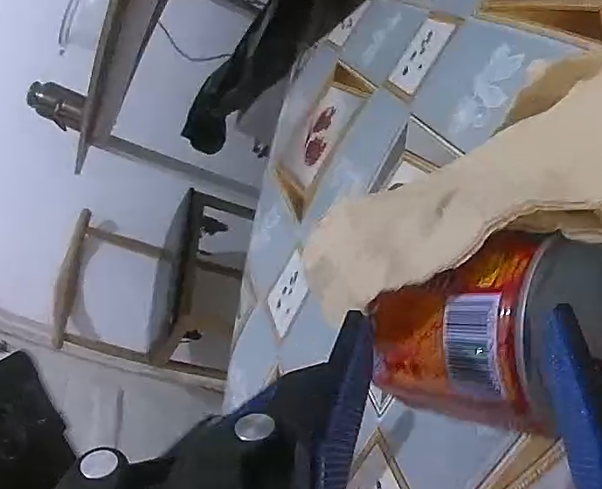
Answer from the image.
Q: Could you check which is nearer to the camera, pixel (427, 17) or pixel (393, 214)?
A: Pixel (393, 214).
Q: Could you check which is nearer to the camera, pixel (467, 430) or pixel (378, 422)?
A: Pixel (467, 430).
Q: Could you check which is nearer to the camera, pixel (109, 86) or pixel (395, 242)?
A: Pixel (395, 242).
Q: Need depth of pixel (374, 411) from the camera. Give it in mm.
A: About 278 millimeters.
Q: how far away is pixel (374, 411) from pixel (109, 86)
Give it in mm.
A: About 836 millimeters.
